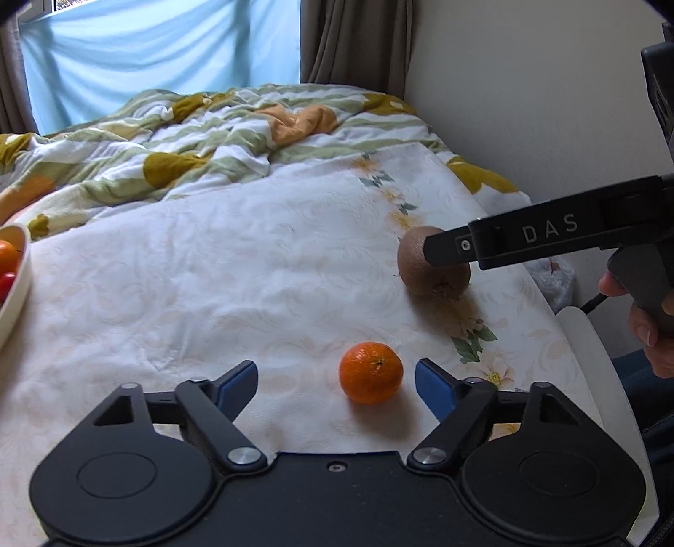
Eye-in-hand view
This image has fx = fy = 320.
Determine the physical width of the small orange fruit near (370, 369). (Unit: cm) 3.4 cm
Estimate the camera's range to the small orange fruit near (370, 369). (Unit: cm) 15.5 cm
